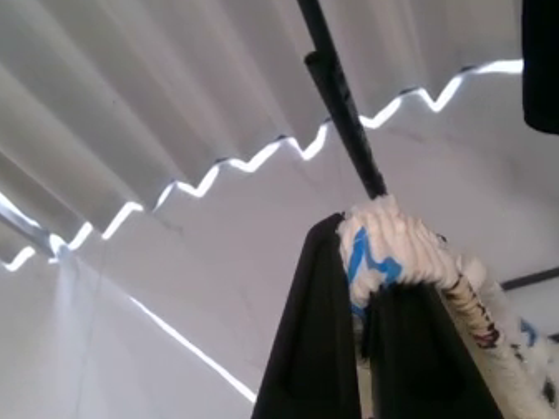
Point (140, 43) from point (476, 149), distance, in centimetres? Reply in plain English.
Point (140, 43) and point (476, 149) sit about 85.9 centimetres from each other.
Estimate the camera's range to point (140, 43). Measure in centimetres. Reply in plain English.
Point (140, 43) lies at roughly 131.8 centimetres from the camera.
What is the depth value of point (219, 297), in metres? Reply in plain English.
In camera coordinates, point (219, 297) has a depth of 1.401 metres.
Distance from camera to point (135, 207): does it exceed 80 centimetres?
yes
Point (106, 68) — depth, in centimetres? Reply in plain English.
From the viewpoint of this photo, point (106, 68) is 134.9 centimetres away.
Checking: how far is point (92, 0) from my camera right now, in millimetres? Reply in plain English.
Point (92, 0) lies at roughly 1224 millimetres from the camera.
